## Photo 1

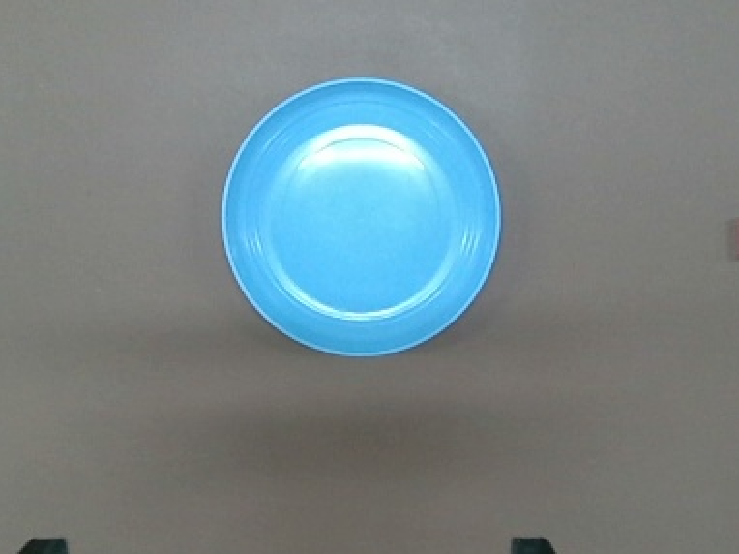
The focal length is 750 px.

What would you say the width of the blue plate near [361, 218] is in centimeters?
19.7

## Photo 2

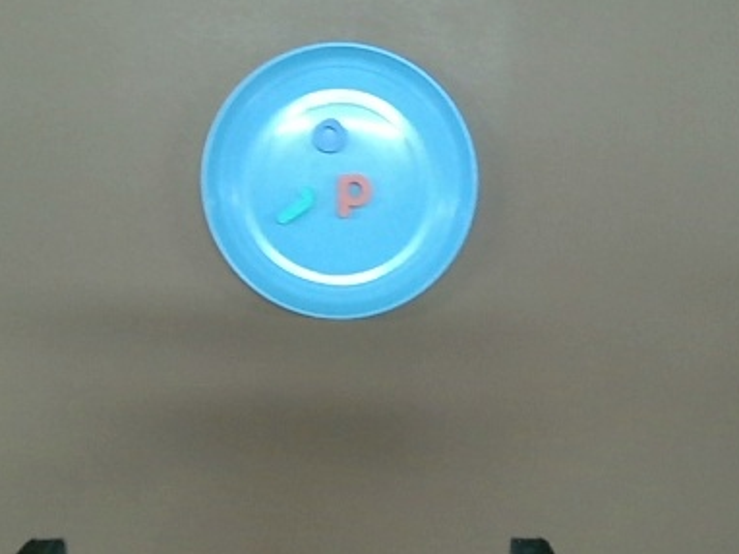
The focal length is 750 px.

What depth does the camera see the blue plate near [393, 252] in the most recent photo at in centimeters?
56.1

